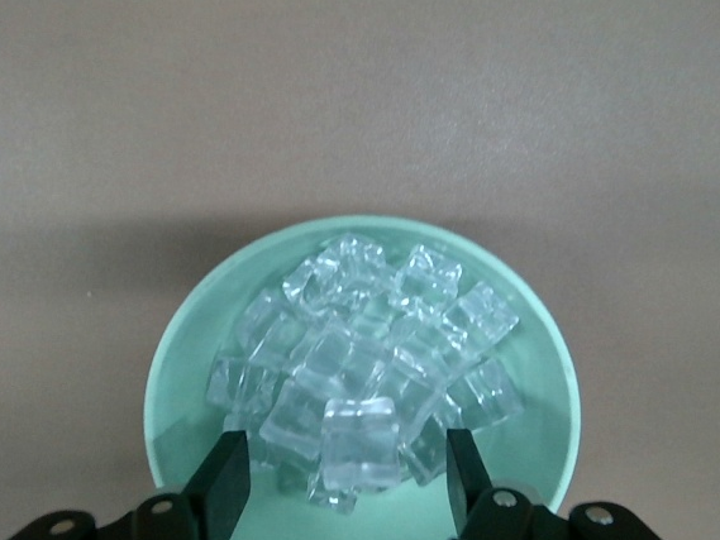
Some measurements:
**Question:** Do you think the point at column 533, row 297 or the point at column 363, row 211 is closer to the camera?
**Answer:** point at column 533, row 297

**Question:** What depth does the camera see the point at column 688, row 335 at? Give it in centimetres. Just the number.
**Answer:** 19.6

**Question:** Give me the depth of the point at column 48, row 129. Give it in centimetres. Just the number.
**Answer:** 19.1

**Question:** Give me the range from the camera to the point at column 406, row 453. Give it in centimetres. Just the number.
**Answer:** 17.9

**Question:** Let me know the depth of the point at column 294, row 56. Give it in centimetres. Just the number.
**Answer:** 18.4

